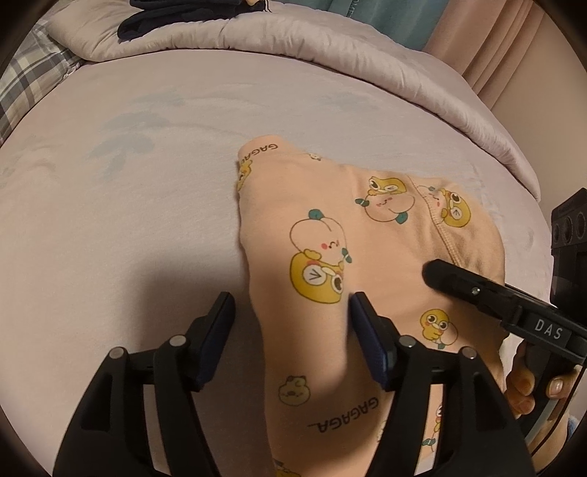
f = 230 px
Input: Is it point (230, 237) or point (335, 139) that's farther from the camera? Format: JSON
Output: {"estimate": "point (335, 139)"}
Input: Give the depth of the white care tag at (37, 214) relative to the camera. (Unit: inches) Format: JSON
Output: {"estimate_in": null}
Input: How far is point (230, 314) from me, looking through this camera? (Unit: inches) Format: JSON
Output: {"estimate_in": 4.0}
Input: Is there a bed in this image? Format: JSON
Output: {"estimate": true}
Input: Next: point (137, 280) or the pajamas at (367, 239), which is closer to the camera? Format: JSON
Output: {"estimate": "point (137, 280)"}
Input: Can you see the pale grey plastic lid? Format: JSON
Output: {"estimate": false}
